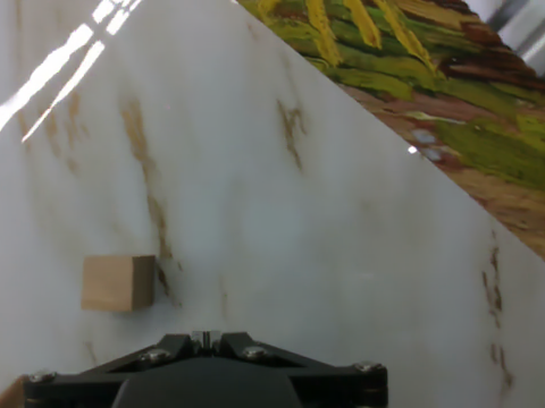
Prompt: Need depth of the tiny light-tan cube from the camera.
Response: 29 centimetres

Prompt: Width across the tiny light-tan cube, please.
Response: 4 centimetres

